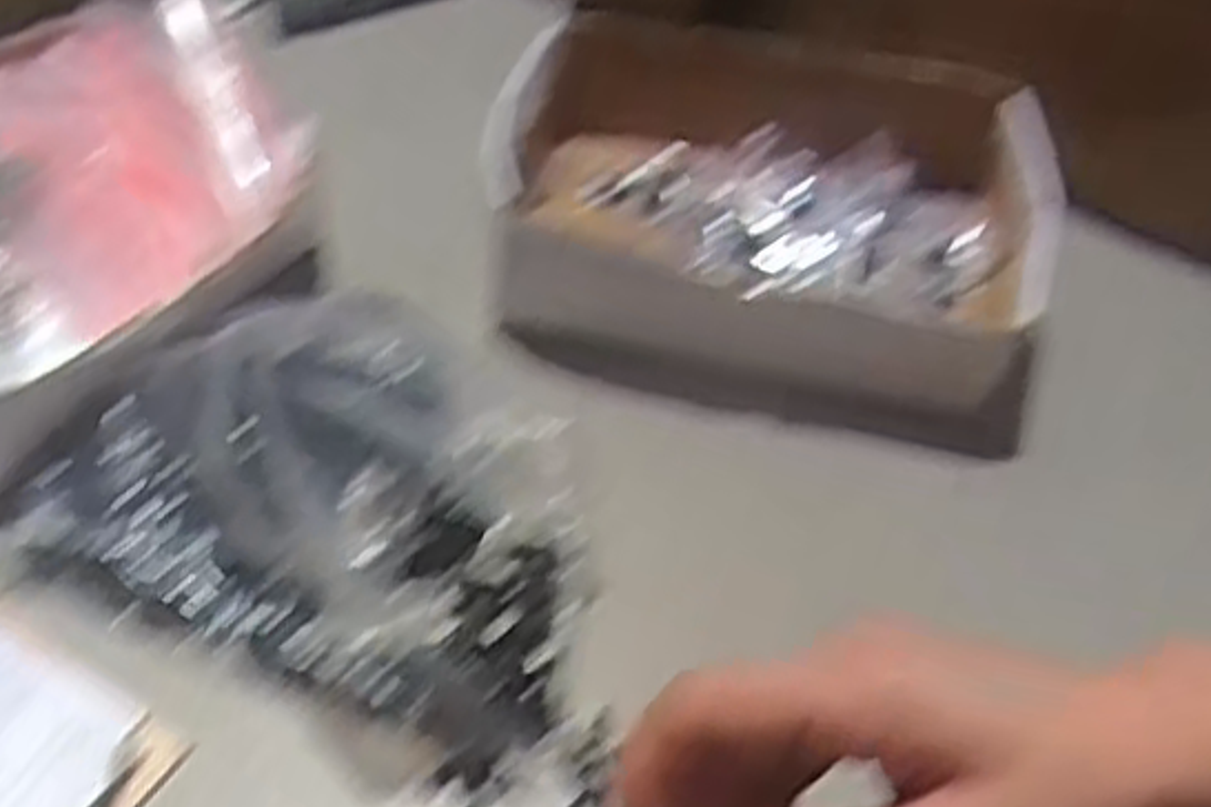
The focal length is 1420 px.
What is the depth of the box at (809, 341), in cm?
69.6
